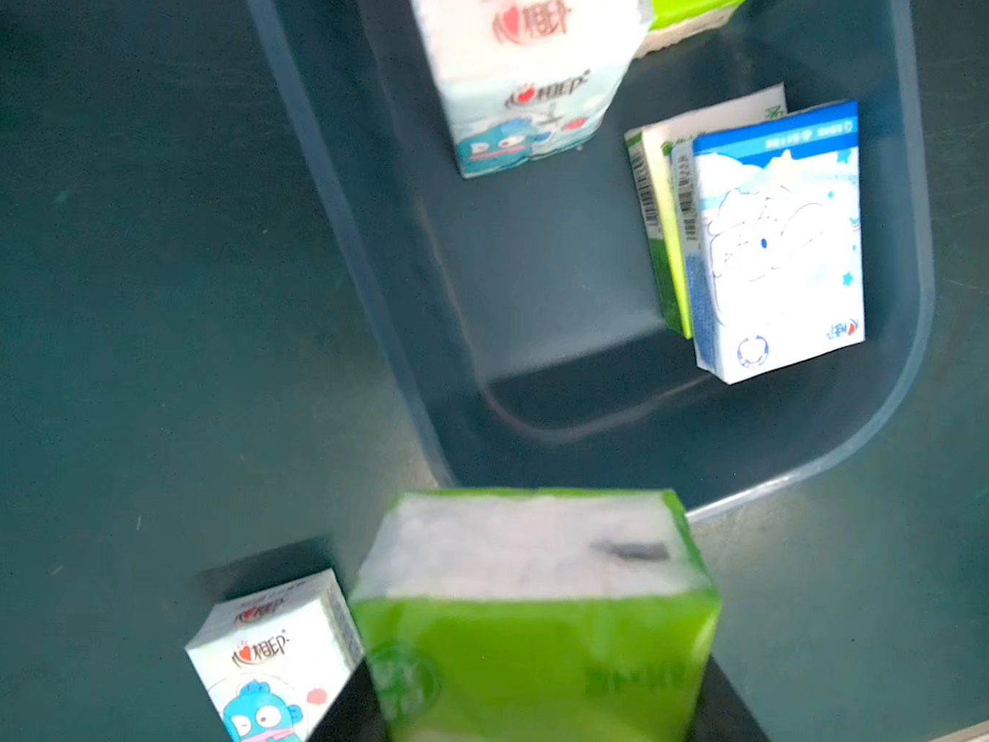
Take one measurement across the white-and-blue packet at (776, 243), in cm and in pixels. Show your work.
Physical span ≈ 7.4 cm
Endpoints: (763, 122), (789, 364)
Span in pixels = √((789 − 763)² + (364 − 122)²) = 243 px
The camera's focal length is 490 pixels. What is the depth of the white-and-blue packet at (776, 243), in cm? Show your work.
Distance from the camera = focal length × physical span ÷ span in pixels = 490 × 7.4 ÷ 243 = 14.9 cm
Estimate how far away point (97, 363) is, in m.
0.187
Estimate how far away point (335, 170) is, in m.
0.128
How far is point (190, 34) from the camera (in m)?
0.169
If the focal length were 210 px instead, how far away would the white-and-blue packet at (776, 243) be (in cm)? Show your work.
Distance from the camera = focal length × physical span ÷ span in pixels = 210 × 7.4 ÷ 243 = 6.4 cm
